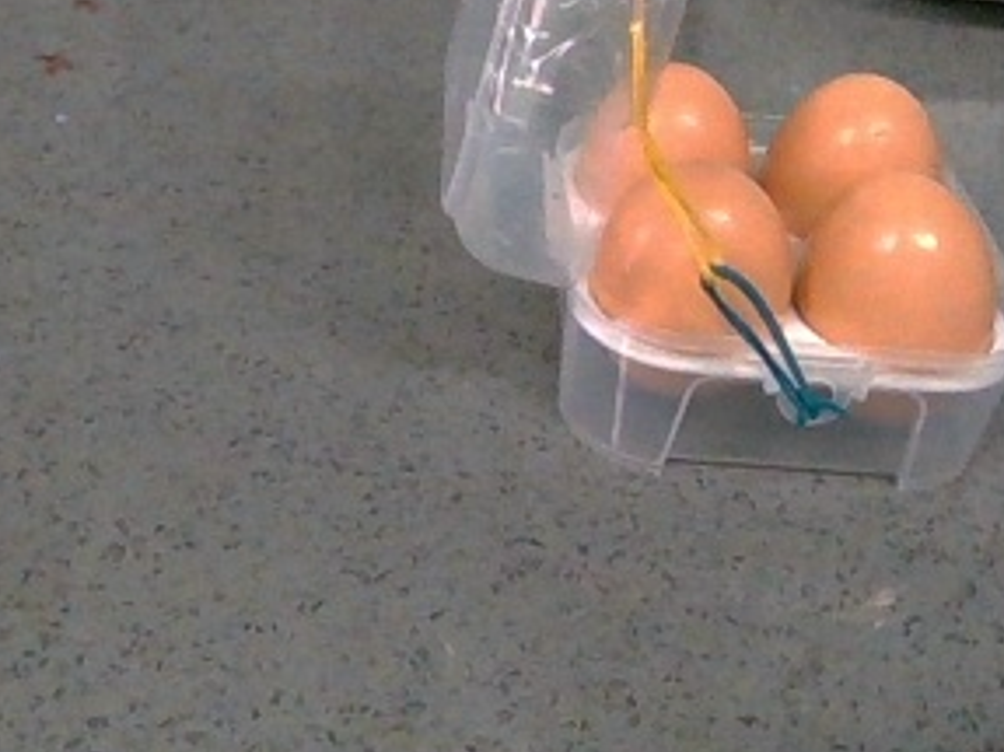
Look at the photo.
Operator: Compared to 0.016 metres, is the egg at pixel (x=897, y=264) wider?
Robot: Yep
